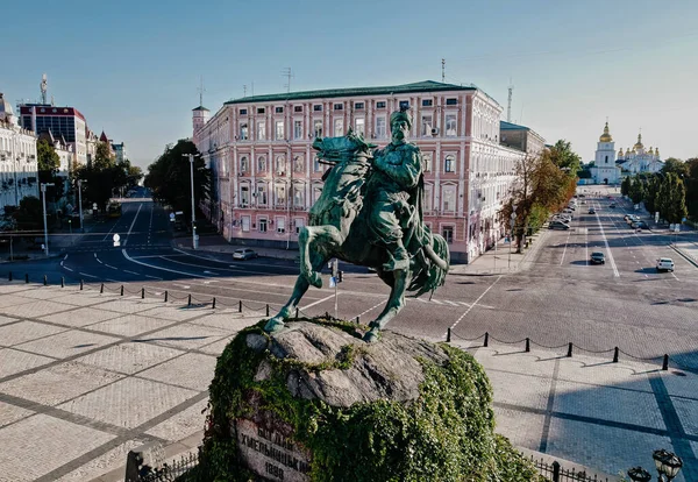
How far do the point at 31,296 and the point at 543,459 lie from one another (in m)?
30.1

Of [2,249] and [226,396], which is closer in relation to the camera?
[226,396]

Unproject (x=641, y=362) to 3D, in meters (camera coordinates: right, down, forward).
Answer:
(11.49, 4.78, 21.62)

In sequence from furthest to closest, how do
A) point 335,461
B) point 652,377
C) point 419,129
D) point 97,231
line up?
point 97,231
point 419,129
point 652,377
point 335,461

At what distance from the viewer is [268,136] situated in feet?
178

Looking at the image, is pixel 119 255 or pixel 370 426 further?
pixel 119 255

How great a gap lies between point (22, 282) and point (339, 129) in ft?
92.4

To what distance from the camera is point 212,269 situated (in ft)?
142

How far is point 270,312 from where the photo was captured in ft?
93.6

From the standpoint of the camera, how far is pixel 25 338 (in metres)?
23.5

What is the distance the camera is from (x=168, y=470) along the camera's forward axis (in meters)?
11.4

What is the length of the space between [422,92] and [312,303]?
2354cm

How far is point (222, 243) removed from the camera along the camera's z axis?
5956 cm

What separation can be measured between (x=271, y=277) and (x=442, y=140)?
1877 centimetres

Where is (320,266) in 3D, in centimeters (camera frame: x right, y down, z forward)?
(-52, 46, 1004)

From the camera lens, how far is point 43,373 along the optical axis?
1939cm

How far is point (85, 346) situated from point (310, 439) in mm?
17368

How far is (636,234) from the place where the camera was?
7312 centimetres

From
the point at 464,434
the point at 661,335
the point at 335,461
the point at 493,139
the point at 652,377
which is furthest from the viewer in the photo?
the point at 493,139

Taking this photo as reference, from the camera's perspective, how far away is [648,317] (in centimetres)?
2930

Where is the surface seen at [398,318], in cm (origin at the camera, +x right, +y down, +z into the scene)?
(250, 392, 2786)

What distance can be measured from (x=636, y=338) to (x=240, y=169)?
1654 inches

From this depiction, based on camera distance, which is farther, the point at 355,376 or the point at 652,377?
the point at 652,377
